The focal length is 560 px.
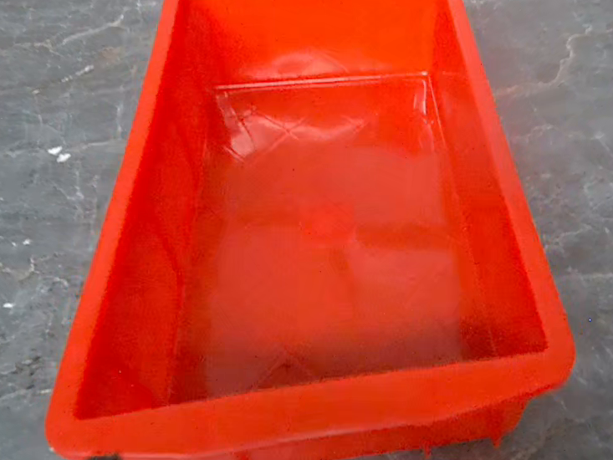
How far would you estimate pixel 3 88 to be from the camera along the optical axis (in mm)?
337

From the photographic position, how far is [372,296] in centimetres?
22.6

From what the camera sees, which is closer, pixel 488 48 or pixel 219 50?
pixel 219 50

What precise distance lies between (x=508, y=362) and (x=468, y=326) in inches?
2.73

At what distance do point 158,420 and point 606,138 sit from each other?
0.231 meters

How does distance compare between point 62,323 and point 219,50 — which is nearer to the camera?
point 62,323

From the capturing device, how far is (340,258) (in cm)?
23.8

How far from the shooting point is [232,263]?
24.4 centimetres

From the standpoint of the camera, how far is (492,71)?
297mm

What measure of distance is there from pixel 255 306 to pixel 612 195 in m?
0.166

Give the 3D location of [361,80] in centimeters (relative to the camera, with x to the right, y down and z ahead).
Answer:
(3.0, -7.6, 29.5)

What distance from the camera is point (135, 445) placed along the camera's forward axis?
15.0cm

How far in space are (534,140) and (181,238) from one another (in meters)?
0.171

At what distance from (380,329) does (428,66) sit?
0.464ft

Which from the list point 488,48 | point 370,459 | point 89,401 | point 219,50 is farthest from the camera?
point 488,48

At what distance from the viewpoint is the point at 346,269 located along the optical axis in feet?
0.771

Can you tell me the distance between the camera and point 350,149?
0.892 ft

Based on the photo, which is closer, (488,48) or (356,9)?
(356,9)

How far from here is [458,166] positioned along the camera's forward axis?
0.241 m

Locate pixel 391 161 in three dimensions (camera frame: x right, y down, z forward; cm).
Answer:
(4.2, -3.1, 26.4)

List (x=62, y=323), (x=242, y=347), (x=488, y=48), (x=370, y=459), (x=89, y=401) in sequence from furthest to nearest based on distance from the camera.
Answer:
(x=488, y=48) → (x=62, y=323) → (x=242, y=347) → (x=370, y=459) → (x=89, y=401)

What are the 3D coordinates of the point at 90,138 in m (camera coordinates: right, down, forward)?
(-0.106, -0.046, 0.304)

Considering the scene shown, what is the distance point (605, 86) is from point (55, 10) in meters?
0.340
